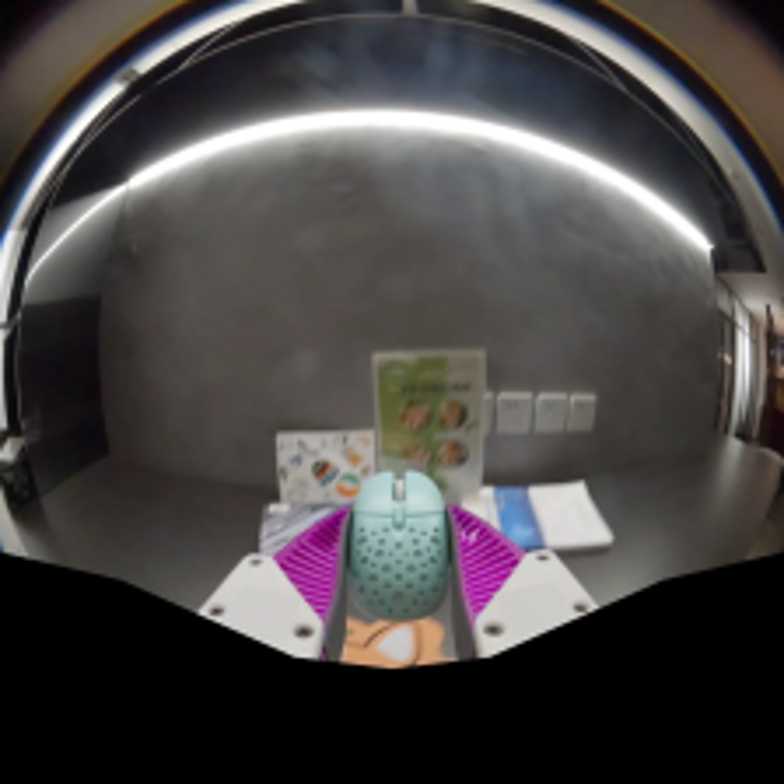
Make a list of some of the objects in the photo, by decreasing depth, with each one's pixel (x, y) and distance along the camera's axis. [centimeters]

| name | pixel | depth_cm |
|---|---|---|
| white wall socket | [586, 404] | 66.3 |
| white wall socket | [551, 407] | 66.2 |
| white wall socket | [512, 407] | 66.0 |
| green menu sign | [432, 407] | 58.0 |
| blue and white booklet | [544, 516] | 50.5 |
| orange mouse pad | [365, 642] | 26.1 |

